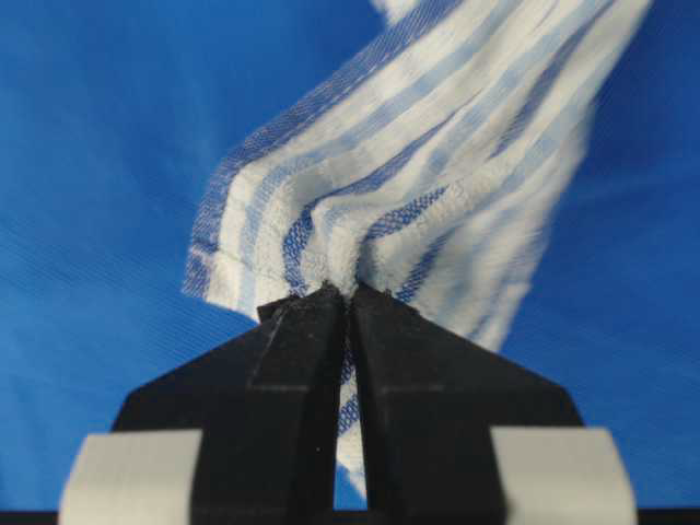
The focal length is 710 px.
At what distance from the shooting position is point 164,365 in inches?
8.93

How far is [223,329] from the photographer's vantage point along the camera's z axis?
0.223 m

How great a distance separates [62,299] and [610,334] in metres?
0.171

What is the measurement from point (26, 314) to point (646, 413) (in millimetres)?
197

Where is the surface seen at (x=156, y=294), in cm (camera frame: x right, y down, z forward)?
(-5.9, 0.7, 22.3)

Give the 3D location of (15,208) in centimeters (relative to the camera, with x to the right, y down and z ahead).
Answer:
(-10.2, -2.0, 21.9)

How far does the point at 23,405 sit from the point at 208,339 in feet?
0.209

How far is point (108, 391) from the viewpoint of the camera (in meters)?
0.228

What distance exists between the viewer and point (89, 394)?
0.747ft

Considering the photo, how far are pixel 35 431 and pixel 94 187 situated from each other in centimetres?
8.2

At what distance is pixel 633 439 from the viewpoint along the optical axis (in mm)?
222

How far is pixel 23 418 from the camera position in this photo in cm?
22.9

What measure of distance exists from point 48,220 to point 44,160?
1.8 centimetres

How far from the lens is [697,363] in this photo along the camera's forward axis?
217 millimetres

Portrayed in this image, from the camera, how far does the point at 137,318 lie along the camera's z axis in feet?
0.738

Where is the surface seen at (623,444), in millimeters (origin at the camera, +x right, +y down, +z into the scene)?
(87, 54, 222)

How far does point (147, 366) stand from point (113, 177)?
0.198 feet

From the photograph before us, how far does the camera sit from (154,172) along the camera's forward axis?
21.5 centimetres
